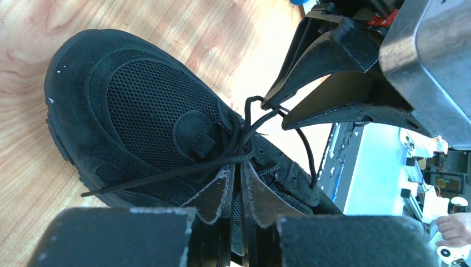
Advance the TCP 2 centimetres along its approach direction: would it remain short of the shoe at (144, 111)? Nope
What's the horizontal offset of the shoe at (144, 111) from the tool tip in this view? Left: 49 millimetres
